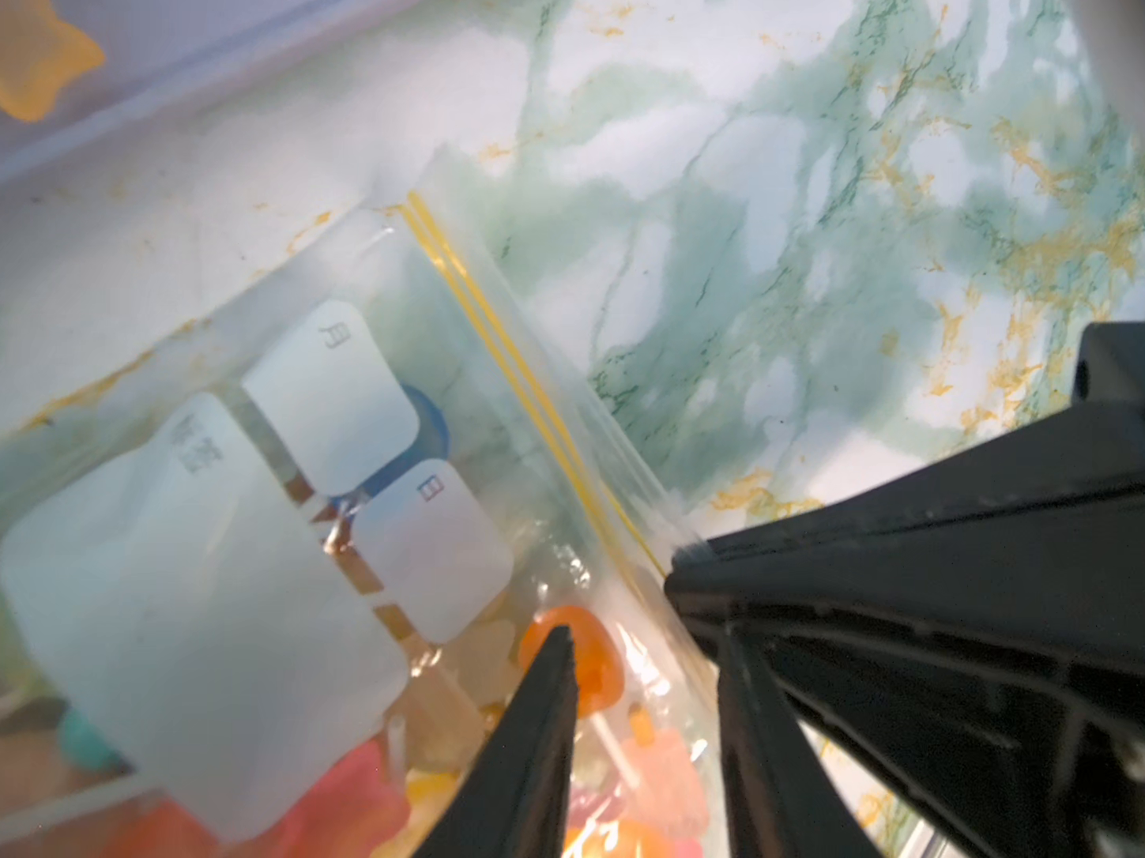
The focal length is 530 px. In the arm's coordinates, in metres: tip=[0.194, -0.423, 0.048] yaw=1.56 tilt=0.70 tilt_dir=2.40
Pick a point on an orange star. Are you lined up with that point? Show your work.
Orange star: pixel (8, 39)
Going straight down, the gripper lands at: (568, 590)
Gap right in the picture ≈ -0.089 m
Gap up in the picture ≈ 0.093 m
Picture right, in the arm's axes = (cos(yaw), sin(yaw)) = (cos(1.56), sin(1.56)) = (0.011, 1.000)
Picture up, in the arm's axes = (-sin(yaw), cos(yaw)) = (-1.000, 0.011)
Move = gap right × picture right + gap up × picture up = -0.089 × (0.011, 1.000) + 0.093 × (-1.000, 0.011) = (-0.094, -0.088) m
New position = tip + move = (0.194, -0.423) + (-0.094, -0.088) = (0.100, -0.511) m
Distance to move = √((-0.094)² + (-0.088)²) = 0.129 m
Lined up (within 0.02 m)? 0.129 ≥ 0.02, so no
